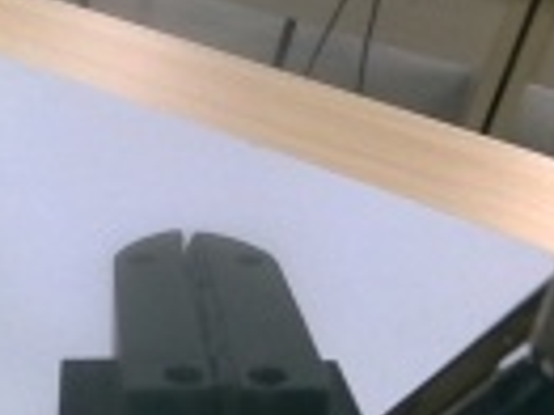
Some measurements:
In camera coordinates, point x=264, y=179 has a depth of 30.6 cm.
From the viewpoint, point x=441, y=196 is farther than point x=74, y=154 by approximately 6.3 cm.
Point x=357, y=340 appears at a camera distance of 25.1 cm.
A string stretched from point x=357, y=340 to point x=74, y=154 would measure 11.2 cm.
The straight-line distance between point x=74, y=353 and point x=441, y=196 is 17.9 cm.
Looking at point x=65, y=332 and point x=137, y=205, what sits nearer the lens is point x=65, y=332.
In this image, the depth of point x=74, y=353 is roughly 22.5 cm.
